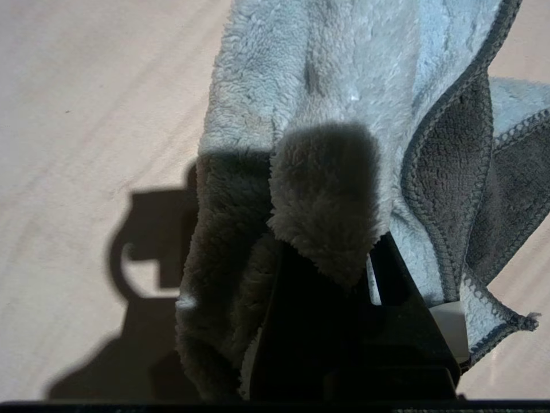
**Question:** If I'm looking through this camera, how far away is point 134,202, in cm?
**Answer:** About 12.7 cm

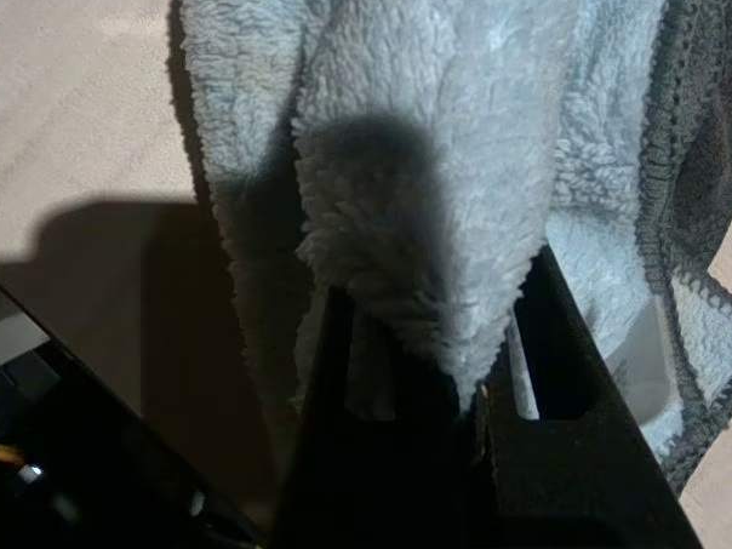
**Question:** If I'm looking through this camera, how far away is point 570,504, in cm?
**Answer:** About 7.5 cm

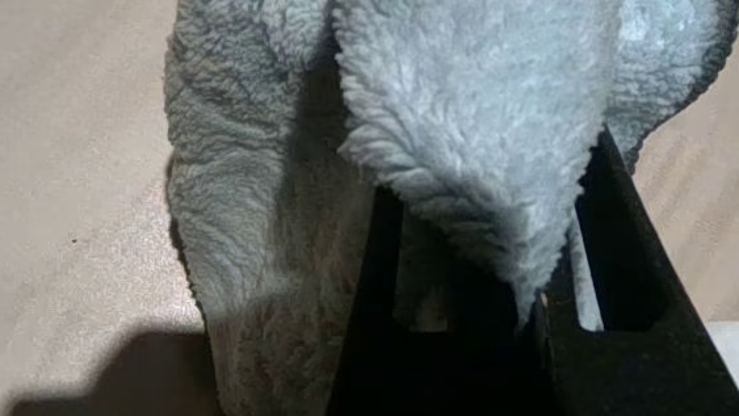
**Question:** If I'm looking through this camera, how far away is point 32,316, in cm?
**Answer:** About 22.9 cm

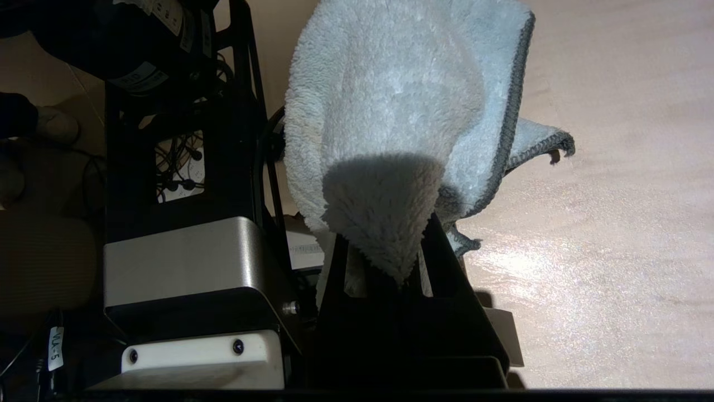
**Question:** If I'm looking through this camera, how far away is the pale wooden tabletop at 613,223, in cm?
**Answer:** About 19.7 cm

